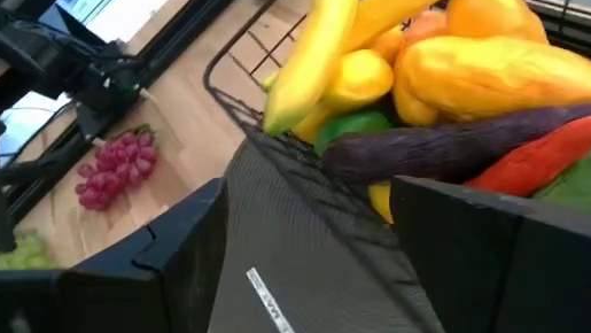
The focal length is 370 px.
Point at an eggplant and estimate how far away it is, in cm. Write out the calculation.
Position in the image: (466, 141)
Edges: (465, 123), (472, 177)
Size in pixels = sqrt((472 - 465)^2 + (177 - 123)^2) = 54 px
Actual size ≈ 3.2 cm
Depth = focal length * actual size / size in pixels = 370 * 3.2 / 54 = 21.9 cm
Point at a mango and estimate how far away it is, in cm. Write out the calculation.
Position in the image: (510, 76)
Edges: (507, 37), (507, 113)
Size in pixels = 113 - 37 = 76 px
Actual size ≈ 4.5 cm
Depth = focal length * actual size / size in pixels = 370 * 4.5 / 76 = 21.9 cm
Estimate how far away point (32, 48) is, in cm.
48.6
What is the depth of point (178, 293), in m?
0.06
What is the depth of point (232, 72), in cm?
50.7
